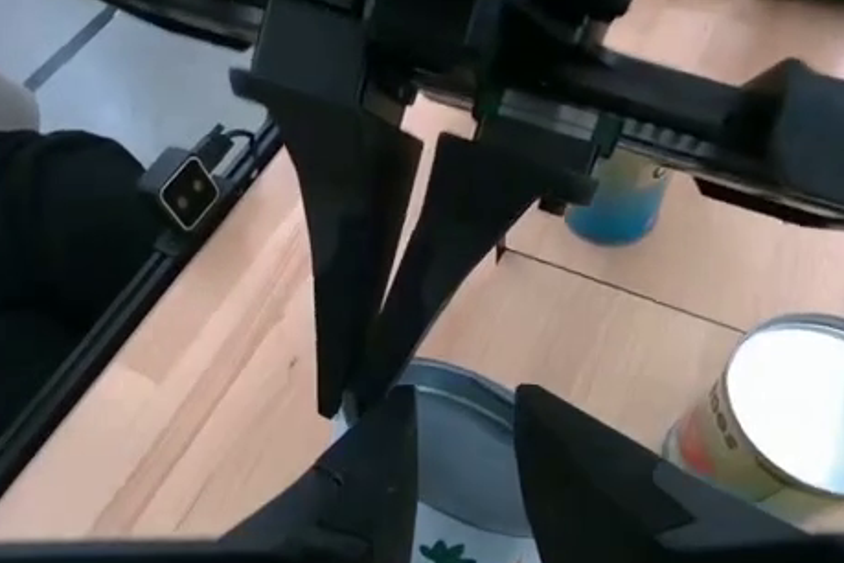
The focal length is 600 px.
Question: how far is the can at x=811, y=422 off the gripper centerline, left or right, in inches? Roughly is fine. Just the number. Use signs: + is right.
Answer: 5

Question: Is the can at x=811, y=422 beyond where the jaws end up after a 1.4 inches advance along their pointing direction? (yes/no)
Answer: Yes

Question: In the wrist-mounted camera's picture, how far above or below the tool's aim does the can at x=811, y=422 appear, in inches? Roughly is fine. Just the number. Positive means up.
Answer: -2

